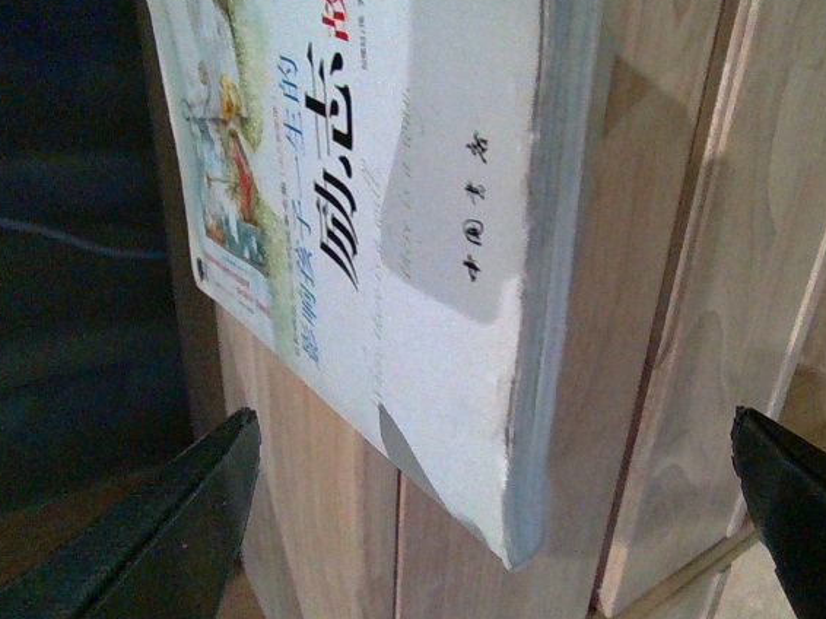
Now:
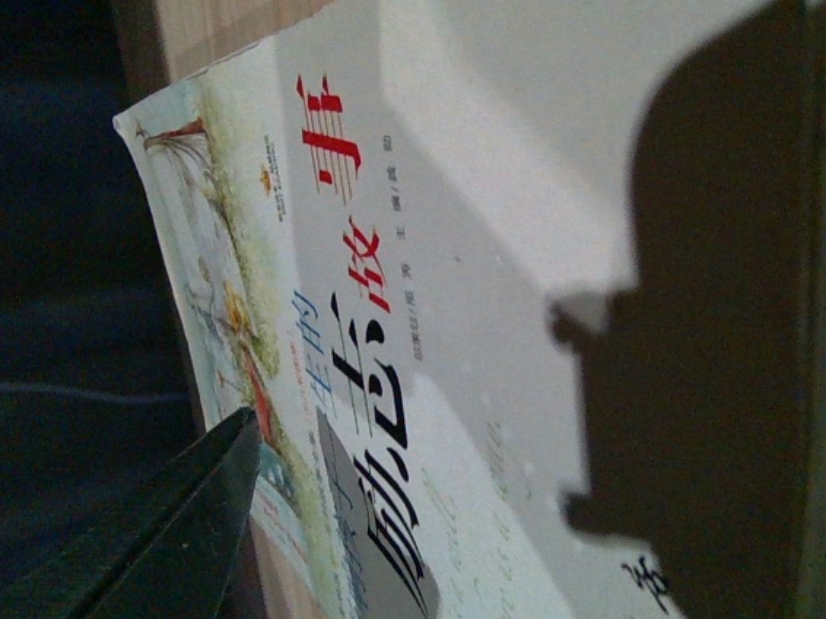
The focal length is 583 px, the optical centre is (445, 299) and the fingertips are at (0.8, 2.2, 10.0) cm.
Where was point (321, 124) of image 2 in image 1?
out of view
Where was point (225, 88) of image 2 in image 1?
out of view
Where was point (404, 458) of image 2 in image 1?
[350, 159]
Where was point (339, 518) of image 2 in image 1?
[299, 250]
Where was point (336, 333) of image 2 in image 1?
[309, 78]
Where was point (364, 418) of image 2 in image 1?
[324, 142]
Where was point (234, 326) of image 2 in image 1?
[225, 118]
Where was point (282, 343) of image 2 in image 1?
[266, 111]
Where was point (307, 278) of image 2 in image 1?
[291, 39]
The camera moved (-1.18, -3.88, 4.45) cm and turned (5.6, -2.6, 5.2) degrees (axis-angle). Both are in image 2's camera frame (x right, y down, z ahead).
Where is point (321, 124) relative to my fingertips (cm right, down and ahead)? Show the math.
Match in image 1: out of view, so can't triangulate
Estimated depth ≈ 8.9 cm
Right of the camera = (x − centre x) × depth ÷ focal length = (321 − 445) × 8.9 ÷ 583 = -1.9 cm
Down from the camera = (y − centre y) × depth ÷ focal length = (124 − 299) × 8.9 ÷ 583 = -2.7 cm
From the fingertips = (right, down, depth) − fingertips = (-1.9, -2.7, 8.9) − (0.8, 2.2, 10.0) = (-2.7, -4.9, -1.1) cm
Is that point where the fingertips would close? no
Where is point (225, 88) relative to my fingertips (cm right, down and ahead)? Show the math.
Match in image 1: out of view, so can't triangulate
Estimated depth ≈ 12.1 cm
Right of the camera = (x − centre x) × depth ÷ focal length = (225 − 445) × 12.1 ÷ 583 = -4.6 cm
Down from the camera = (y − centre y) × depth ÷ focal length = (88 − 299) × 12.1 ÷ 583 = -4.4 cm
From the fingertips = (right, down, depth) − fingertips = (-4.6, -4.4, 12.1) − (0.8, 2.2, 10.0) = (-5.4, -6.6, 2.1) cm
Is that point where the fingertips would close? no
